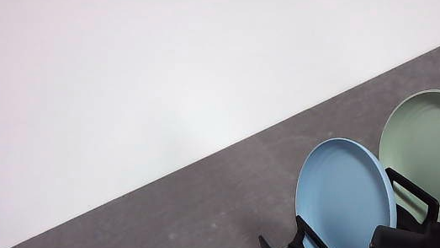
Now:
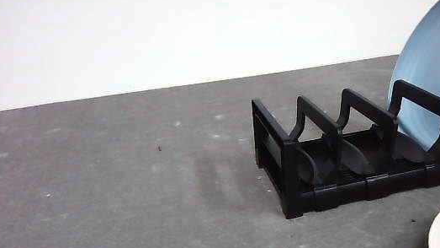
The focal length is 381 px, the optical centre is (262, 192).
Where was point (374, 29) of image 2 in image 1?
[287, 93]
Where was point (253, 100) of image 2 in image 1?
out of view
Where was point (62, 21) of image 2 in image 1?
[15, 177]
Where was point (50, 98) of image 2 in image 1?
[23, 235]
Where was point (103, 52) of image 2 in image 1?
[57, 188]
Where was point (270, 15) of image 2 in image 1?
[193, 114]
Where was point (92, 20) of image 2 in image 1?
[40, 168]
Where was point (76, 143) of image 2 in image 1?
out of view
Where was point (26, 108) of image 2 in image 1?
out of view
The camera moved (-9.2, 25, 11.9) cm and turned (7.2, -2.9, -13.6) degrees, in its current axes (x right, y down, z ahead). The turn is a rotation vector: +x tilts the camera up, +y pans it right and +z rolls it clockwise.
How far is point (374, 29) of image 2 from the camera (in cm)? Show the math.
Match in image 1: (287, 93)
Lens distortion: small
With the camera's turn undone = (287, 93) rotated by (-7.2, 2.9, 13.6) degrees = (322, 153)
Disparity in y = 153 − 29 = 124 px
Pixels from centre = 153 − 192 = -39 px
Depth = (focal length × move down − pixels from centre × move ahead) / disparity = (381 × 25 − (-39) × 11.9) / 124 = (9525 − (-464.1)) / 124 = 9989.1 / 124 = 80.6 cm
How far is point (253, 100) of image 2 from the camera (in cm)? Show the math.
Match in image 1: out of view, so can't triangulate
Depth ≈ 41.3 cm
